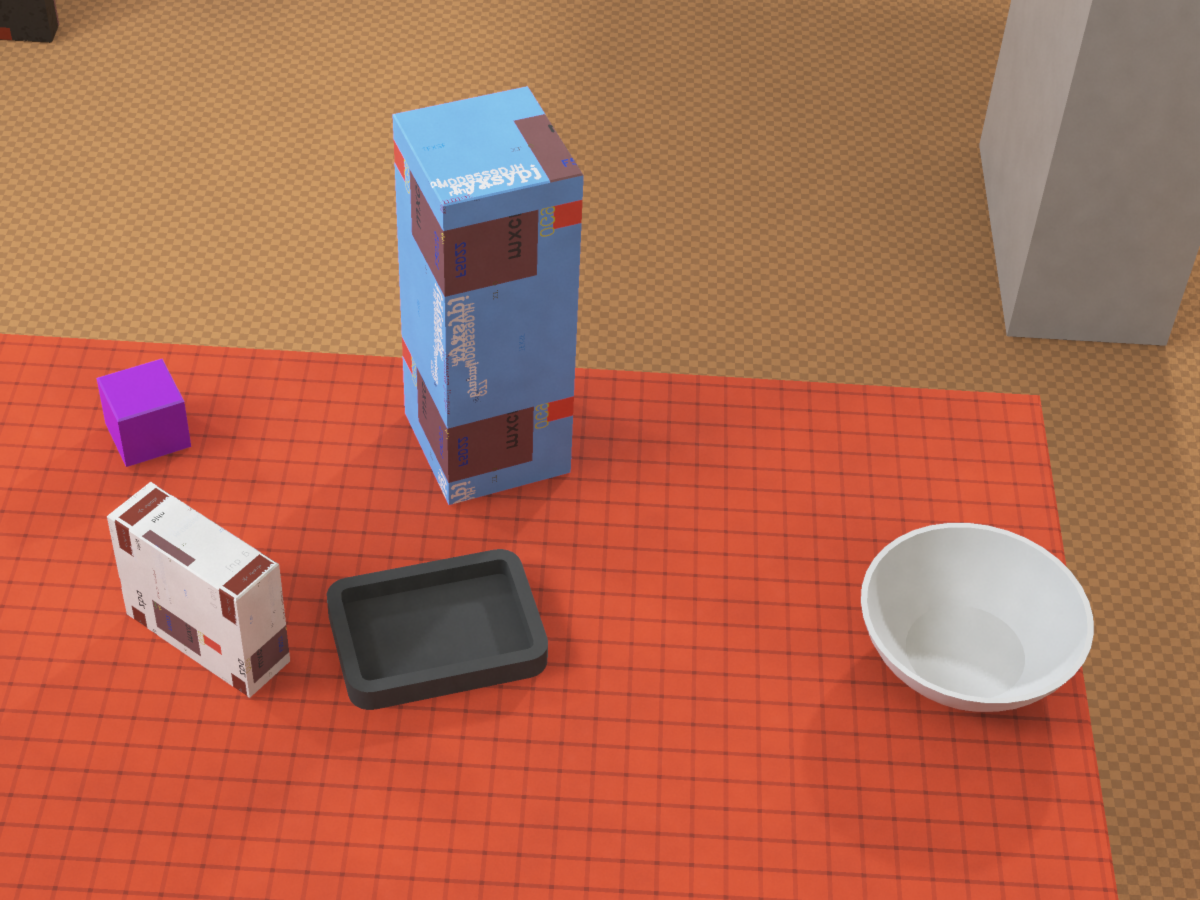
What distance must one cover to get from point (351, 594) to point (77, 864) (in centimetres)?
19.1

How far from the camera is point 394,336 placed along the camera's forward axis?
222.8 cm

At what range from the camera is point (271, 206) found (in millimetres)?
2375

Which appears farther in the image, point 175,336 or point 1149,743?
point 175,336

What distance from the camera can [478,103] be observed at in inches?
38.37

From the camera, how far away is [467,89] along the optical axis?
100.45 inches

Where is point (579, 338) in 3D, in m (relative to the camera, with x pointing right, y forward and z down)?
(-0.023, 2.238, -0.125)

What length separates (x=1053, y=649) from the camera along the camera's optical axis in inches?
39.29

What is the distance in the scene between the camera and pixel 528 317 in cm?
99.2

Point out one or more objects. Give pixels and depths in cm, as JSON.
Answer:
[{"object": "cube", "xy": [144, 412], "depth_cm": 105.7}, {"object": "bowl", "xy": [976, 616], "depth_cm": 102.5}]

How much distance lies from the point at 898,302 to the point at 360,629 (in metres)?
1.402

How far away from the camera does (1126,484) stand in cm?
211.5

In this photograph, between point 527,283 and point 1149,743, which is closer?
point 527,283

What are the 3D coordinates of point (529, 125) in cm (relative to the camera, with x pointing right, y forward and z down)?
(-3.4, 96.4, -15.6)

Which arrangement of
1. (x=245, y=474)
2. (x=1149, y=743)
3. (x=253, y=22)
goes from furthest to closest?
(x=253, y=22)
(x=1149, y=743)
(x=245, y=474)

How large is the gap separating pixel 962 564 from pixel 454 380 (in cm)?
27.7

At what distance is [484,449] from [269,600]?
15.7cm

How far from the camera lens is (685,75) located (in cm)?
259.2
